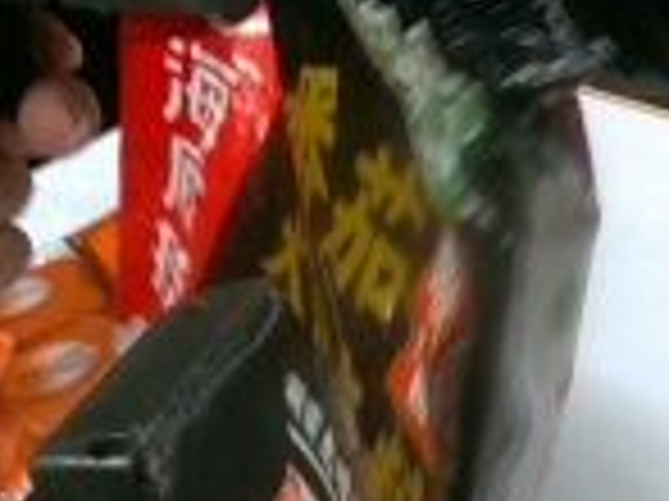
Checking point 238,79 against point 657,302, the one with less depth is point 238,79.
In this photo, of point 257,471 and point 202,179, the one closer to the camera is point 257,471.
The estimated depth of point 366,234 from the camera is 6.2 inches.
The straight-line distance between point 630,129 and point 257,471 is 19.9 inches.
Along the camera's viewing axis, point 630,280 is 17.5 inches out.
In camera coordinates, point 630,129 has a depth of 21.8 inches.
